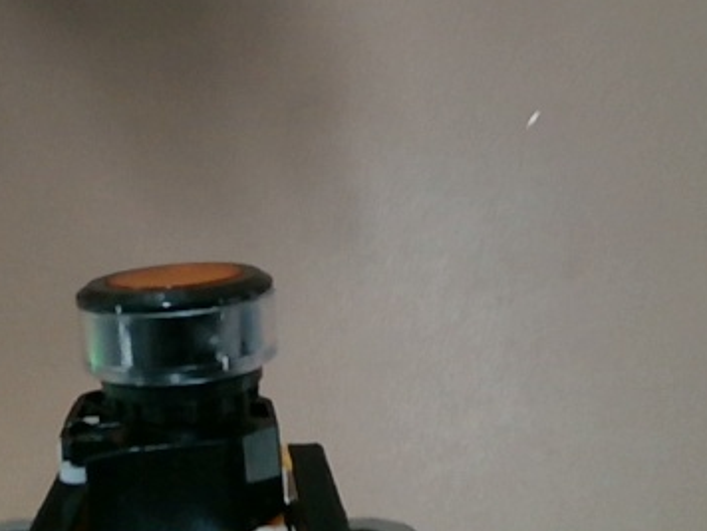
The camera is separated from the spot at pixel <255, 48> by 334 mm.
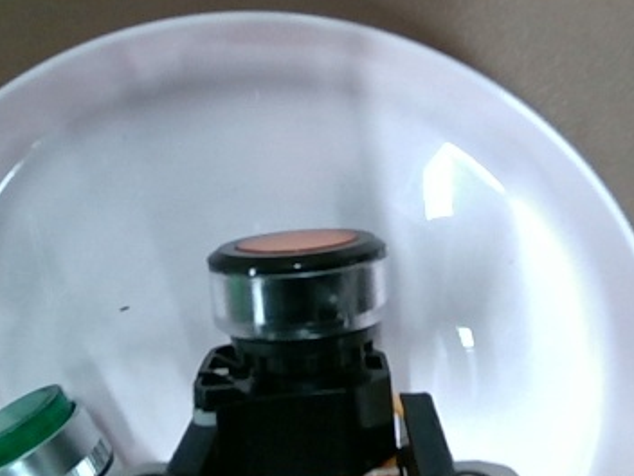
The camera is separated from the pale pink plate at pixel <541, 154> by 150 mm.
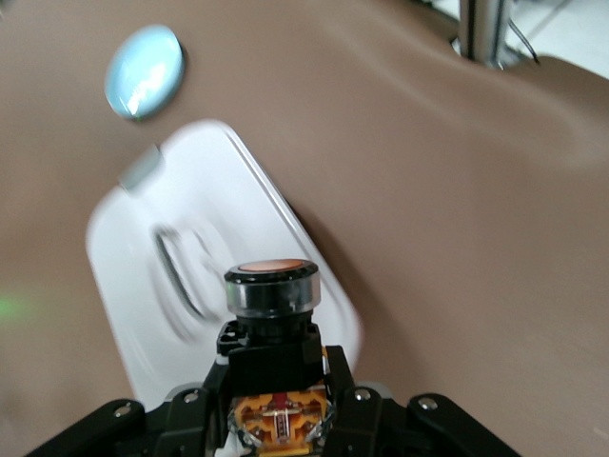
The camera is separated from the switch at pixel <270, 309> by 122 mm.
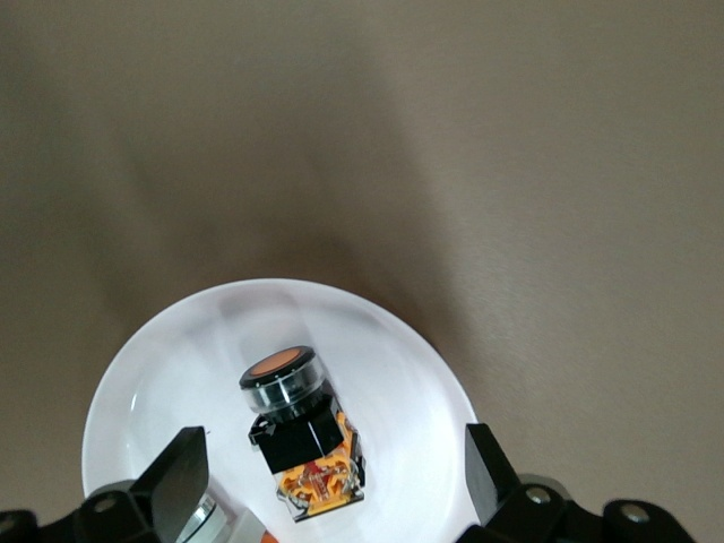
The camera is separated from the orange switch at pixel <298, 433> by 183 mm.
